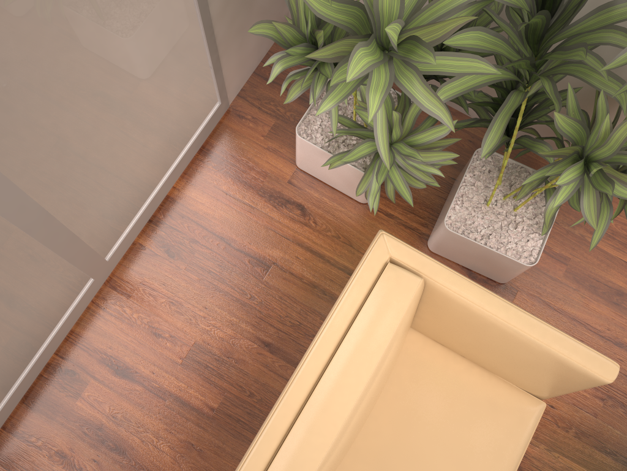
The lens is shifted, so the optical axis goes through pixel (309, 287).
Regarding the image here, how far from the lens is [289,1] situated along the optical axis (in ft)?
5.10

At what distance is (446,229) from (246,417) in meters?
1.19

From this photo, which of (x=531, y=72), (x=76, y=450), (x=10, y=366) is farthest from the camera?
(x=76, y=450)

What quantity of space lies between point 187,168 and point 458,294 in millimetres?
1539

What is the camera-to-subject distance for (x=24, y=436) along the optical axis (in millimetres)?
2331

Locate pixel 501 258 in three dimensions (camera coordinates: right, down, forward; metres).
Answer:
(0.82, -0.13, 2.29)

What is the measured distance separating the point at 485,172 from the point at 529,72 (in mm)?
758

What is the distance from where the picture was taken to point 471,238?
90.4 inches

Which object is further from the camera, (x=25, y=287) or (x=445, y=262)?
(x=445, y=262)

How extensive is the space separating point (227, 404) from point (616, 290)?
1.89m

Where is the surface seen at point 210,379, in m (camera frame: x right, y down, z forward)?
(-0.44, 0.41, 2.41)

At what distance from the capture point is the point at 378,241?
1.74 m

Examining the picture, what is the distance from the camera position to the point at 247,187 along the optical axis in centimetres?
263

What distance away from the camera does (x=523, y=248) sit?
7.50 feet

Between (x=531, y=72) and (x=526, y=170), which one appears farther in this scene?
(x=526, y=170)

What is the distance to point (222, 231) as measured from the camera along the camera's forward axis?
2.57m

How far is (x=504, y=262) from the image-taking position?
2310mm

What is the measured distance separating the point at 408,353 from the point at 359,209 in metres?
0.85

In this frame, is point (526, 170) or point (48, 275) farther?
point (526, 170)

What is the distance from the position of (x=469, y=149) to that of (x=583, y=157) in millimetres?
1332

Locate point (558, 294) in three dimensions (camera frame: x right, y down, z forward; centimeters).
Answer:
(117, 3, 254)

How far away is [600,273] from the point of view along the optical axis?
2572mm

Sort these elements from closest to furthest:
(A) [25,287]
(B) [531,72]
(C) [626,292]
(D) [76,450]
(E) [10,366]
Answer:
(B) [531,72], (A) [25,287], (E) [10,366], (D) [76,450], (C) [626,292]
